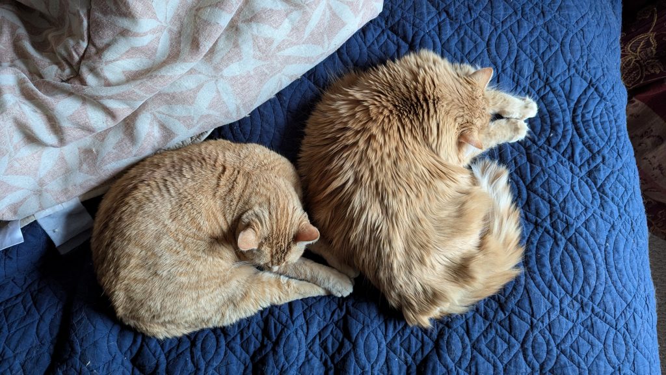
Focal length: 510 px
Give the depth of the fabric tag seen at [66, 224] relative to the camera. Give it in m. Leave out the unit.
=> 0.770
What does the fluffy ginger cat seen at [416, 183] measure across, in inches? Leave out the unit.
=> 13.3
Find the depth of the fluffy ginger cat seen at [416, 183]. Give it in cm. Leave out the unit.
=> 72.8
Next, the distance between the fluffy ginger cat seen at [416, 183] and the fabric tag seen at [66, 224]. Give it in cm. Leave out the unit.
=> 52.3
